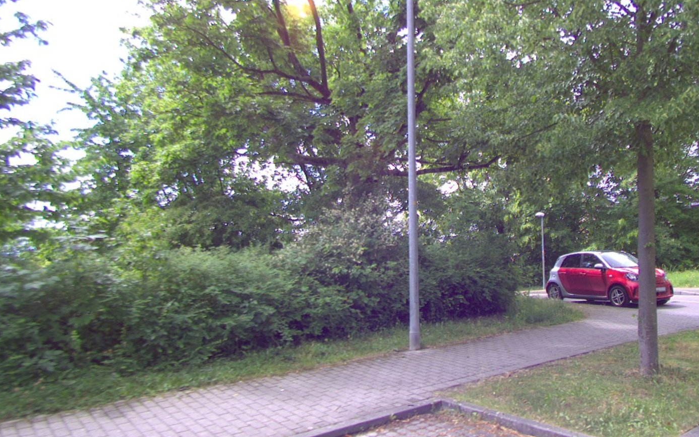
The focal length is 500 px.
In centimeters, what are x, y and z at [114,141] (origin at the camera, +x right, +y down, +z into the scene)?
(-947, -297, 2120)

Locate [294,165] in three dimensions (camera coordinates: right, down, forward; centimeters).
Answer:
(-276, -259, 2610)

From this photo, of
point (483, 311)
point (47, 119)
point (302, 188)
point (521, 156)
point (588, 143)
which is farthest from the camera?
point (302, 188)

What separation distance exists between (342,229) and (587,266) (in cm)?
891

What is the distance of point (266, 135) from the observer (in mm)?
13160

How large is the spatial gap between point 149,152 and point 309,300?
1392 centimetres

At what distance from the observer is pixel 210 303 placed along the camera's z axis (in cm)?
652

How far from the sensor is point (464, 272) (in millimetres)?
8974

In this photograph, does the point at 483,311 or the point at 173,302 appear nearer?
the point at 173,302

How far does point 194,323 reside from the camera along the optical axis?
617cm

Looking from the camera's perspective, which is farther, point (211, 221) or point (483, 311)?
point (211, 221)

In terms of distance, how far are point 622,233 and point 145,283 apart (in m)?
25.5

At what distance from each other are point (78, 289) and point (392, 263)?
14.4ft

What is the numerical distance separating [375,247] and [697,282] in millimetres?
15900

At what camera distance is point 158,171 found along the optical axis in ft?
52.5

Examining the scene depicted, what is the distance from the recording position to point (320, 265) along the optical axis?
322 inches

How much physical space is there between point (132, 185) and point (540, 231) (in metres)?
20.5

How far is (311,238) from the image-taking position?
854 cm

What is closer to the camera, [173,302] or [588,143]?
[588,143]

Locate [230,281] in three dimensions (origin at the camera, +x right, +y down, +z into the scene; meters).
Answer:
(-1.55, 0.81, 6.67)

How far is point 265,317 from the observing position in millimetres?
6399

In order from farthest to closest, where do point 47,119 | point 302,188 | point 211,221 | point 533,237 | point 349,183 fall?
point 533,237 > point 211,221 > point 302,188 > point 349,183 > point 47,119

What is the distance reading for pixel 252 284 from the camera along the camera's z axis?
6449 millimetres
